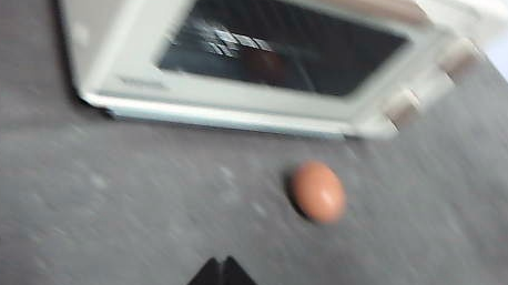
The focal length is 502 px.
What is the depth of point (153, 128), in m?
0.446
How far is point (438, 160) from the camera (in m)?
0.677
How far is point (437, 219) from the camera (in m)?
0.584
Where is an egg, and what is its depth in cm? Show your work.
Pixel: (319, 191)
Edge pixels: (301, 164), (331, 222)
Apparent size = sqrt((331 - 301)^2 + (222 - 164)^2) = 65 px
Physical size: about 6.3 cm
Depth = focal length * physical size / apparent size = 502 * 6.3 / 65 = 48.7 cm
